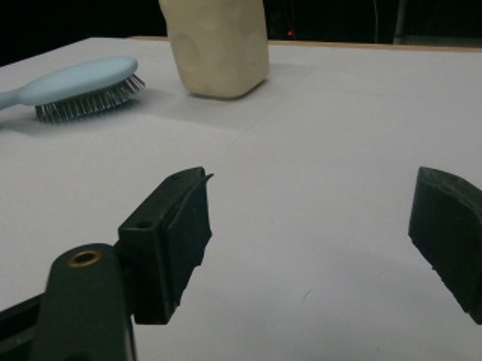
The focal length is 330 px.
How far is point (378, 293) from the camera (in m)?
0.147
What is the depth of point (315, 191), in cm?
20.9
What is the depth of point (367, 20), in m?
1.406
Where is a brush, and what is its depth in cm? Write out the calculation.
Position in the image: (80, 91)
Edges: (45, 76), (58, 121)
Apparent size = √((58 − 45)² + (121 − 76)²) = 47 px
Physical size ≈ 4.6 cm
Depth = focal length × physical size ÷ apparent size = 330 × 4.6 ÷ 47 = 32.3 cm
